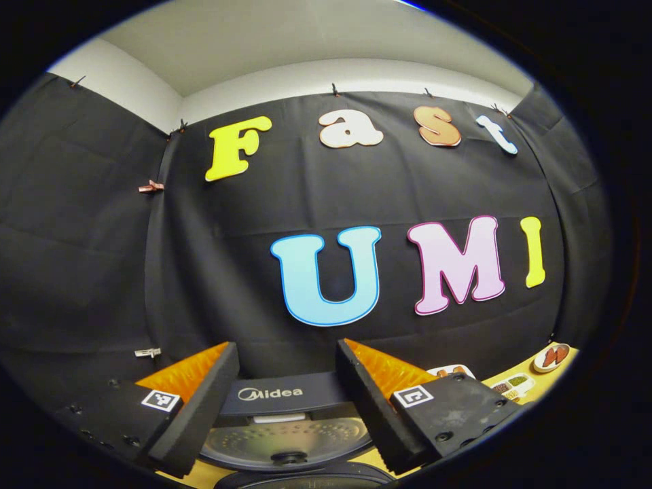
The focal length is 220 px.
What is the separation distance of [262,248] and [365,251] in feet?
0.978

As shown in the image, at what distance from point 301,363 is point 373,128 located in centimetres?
92.5

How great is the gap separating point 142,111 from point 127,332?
45.45 inches

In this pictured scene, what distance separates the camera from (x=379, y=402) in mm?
69

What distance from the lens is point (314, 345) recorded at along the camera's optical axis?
542 mm

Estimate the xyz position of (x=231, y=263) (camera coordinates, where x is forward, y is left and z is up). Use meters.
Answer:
(0.616, 0.285, -0.068)

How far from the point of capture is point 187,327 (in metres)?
0.558

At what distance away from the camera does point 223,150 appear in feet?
2.360

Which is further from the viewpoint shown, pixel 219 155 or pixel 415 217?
pixel 219 155

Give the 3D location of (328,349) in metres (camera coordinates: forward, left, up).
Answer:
(0.537, -0.019, -0.326)

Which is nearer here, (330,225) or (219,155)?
(330,225)

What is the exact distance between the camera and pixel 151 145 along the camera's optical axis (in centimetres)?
64.5

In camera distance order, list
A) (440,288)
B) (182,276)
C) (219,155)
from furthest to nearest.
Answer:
(219,155), (182,276), (440,288)

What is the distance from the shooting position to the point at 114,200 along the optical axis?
0.459m

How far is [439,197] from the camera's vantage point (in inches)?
24.06

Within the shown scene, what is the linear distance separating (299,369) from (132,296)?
0.603 meters

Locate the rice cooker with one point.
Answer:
[284, 407]

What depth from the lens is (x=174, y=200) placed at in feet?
2.186
